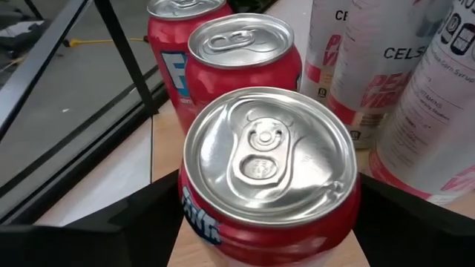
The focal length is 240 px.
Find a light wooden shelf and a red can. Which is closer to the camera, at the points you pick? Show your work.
Light wooden shelf: at (165, 151), depth ≈ 23.4 cm
Red can: at (269, 185), depth ≈ 6.9 cm
Depths: 6.9 < 23.4
Answer: red can
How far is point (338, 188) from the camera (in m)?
0.068
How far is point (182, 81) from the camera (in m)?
0.174
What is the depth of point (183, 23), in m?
0.147
